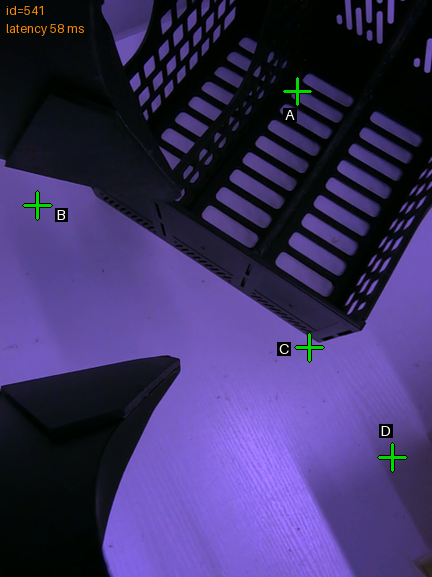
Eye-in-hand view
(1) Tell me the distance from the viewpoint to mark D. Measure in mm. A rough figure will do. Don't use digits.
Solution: two hundred eighty-seven millimetres
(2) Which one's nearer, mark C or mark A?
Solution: mark C
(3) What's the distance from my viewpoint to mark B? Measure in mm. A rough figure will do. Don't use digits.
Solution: three hundred thirty-one millimetres
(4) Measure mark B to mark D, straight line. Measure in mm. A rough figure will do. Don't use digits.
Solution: three hundred eighty-five millimetres
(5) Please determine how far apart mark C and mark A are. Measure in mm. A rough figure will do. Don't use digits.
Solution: two hundred sixty-six millimetres
